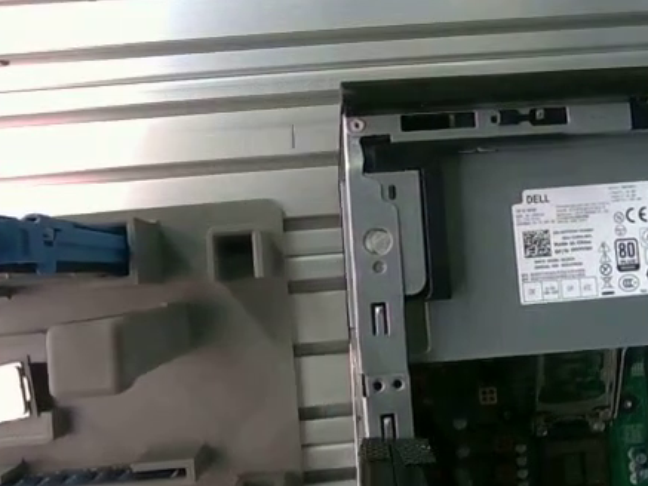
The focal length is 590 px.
Find the depth of the surface at (586, 120). I need it in mm. No need to be exact. Spell it out.
Two hundred seven millimetres.

For my depth test, please say which of the surface at (556, 295) and the surface at (79, 94) is the farther object.
The surface at (79, 94).

What is the true 3D distance from the surface at (107, 255) to the surface at (586, 120), in mm? No need to be exact. Spell it out.
Two hundred thirty-seven millimetres.

What's the depth to the surface at (641, 21), in mm? No need to be exact. Spell it out.
Three hundred eighty millimetres.

What's the z-distance of the surface at (107, 255) from the camera, in mm? No need to be exact. Spell it out.
Three hundred eleven millimetres.

Give me the direct distance from the surface at (232, 154) to the surface at (273, 300). I need it in mm. No need to be exact. Spell it out.
Ninety-seven millimetres.

How far does the camera sit from the surface at (232, 154), in mm? No need to be exact. Spell it out.
Three hundred eighty-one millimetres.

